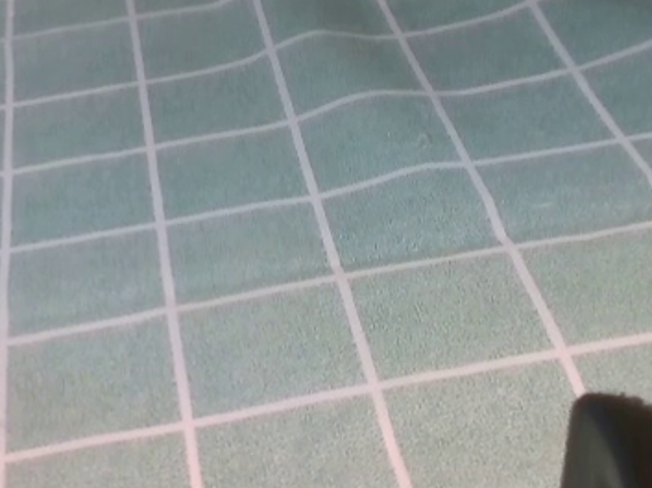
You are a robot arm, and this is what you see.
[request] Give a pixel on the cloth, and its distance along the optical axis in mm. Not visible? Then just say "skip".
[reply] (104,248), 288 mm
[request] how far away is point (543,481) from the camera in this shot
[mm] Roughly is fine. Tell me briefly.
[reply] Looks like 225 mm.
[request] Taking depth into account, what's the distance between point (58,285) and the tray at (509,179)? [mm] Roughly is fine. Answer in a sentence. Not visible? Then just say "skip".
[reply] skip
